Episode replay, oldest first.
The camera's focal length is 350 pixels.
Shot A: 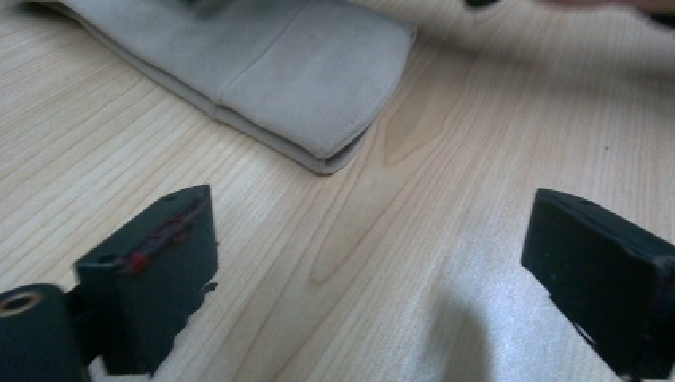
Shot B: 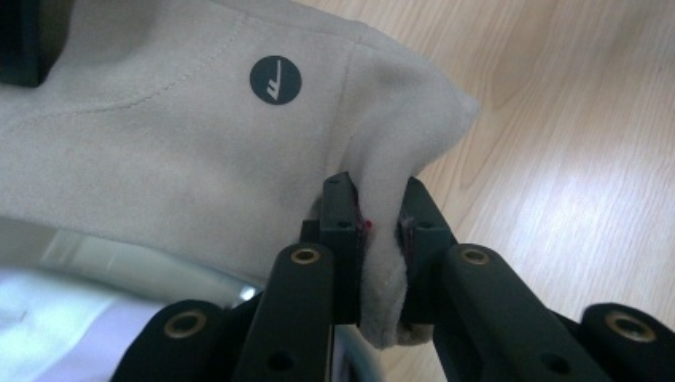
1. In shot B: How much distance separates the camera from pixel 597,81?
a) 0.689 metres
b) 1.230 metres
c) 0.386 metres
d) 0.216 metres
d
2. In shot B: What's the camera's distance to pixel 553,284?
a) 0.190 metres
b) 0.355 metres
a
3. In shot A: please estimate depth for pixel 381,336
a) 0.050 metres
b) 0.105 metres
b
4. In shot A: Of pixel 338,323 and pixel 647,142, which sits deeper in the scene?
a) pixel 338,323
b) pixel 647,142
b
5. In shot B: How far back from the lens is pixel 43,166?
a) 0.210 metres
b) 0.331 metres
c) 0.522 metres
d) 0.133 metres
d
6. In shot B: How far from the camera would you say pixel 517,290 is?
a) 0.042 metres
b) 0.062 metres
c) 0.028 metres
b
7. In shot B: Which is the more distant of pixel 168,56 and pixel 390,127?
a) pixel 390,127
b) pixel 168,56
b
